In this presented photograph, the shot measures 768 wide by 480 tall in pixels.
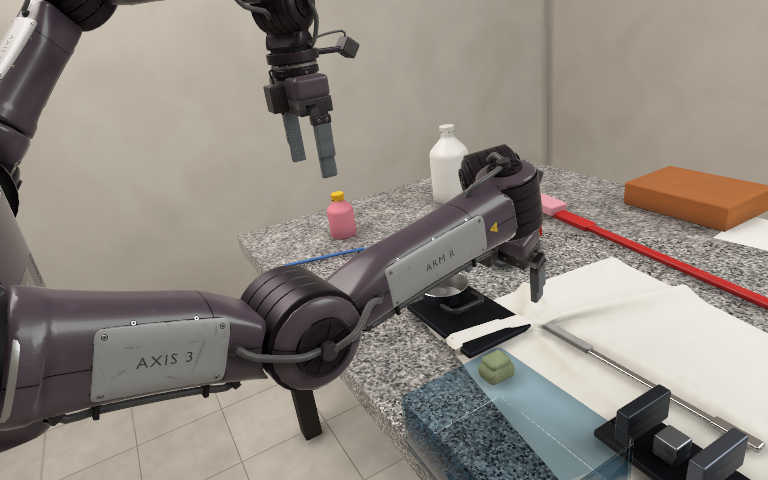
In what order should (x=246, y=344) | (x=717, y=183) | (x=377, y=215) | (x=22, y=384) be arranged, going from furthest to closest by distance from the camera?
(x=377, y=215)
(x=717, y=183)
(x=246, y=344)
(x=22, y=384)

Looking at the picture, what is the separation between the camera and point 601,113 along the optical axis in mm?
2735

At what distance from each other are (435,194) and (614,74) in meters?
1.647

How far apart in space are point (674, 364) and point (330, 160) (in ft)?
1.965

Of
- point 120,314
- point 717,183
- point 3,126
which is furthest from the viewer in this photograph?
point 717,183

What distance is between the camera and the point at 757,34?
6.552 feet

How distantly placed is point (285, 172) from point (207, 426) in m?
1.139

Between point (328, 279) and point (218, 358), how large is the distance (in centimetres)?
13.7

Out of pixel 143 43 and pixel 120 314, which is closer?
pixel 120 314

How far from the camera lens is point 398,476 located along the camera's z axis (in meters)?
1.549

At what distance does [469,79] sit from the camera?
8.950ft

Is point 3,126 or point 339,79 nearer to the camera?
point 3,126

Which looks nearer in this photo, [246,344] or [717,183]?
[246,344]

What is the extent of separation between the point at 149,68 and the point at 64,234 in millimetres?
735

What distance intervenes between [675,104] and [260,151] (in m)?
1.914

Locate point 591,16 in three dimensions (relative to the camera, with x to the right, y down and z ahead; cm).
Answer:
(105.5, -113.6, 261.0)

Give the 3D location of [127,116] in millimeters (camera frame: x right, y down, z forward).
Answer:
(-1003, -483, 2008)

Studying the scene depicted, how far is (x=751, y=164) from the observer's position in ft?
7.088

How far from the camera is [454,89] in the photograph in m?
2.702

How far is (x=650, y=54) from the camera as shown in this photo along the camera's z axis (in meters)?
2.399

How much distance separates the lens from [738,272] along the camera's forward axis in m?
0.984

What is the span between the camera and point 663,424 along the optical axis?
25.89 inches

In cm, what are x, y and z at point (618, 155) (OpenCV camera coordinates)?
(124.4, -44.8, 272.2)
